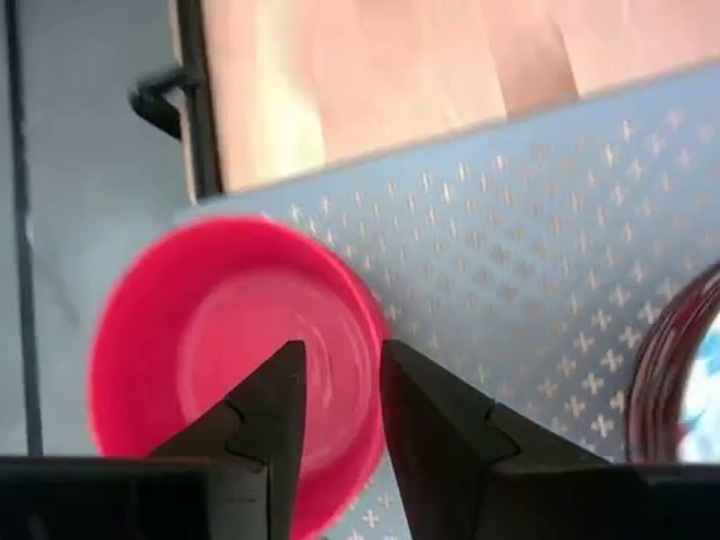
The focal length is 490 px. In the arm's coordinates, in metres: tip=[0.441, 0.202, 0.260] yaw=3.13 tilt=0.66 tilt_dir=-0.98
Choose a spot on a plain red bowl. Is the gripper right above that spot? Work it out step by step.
Plain red bowl: at (237, 353)
Spot straight below the gripper: (433, 359)
Gap right in the picture ≈ -0.092 m
Gap up in the picture ≈ 0.003 m
Picture right, in the arm's axes = (cos(yaw), sin(yaw)) = (cos(3.13), sin(3.13)) = (-1.000, 0.012)
Picture up, in the arm's axes = (-sin(yaw), cos(yaw)) = (-0.012, -1.000)
Move = gap right × picture right + gap up × picture up = -0.092 × (-1.000, 0.012) + 0.003 × (-0.012, -1.000) = (0.092, -0.004) m
Goal = tip + move = (0.441, 0.202) + (0.092, -0.004) = (0.533, 0.198) m
Distance to move = √(0.092² + (-0.004)²) = 0.092 m
Lined up (within 0.02 m)? 0.092 ≥ 0.02, so no
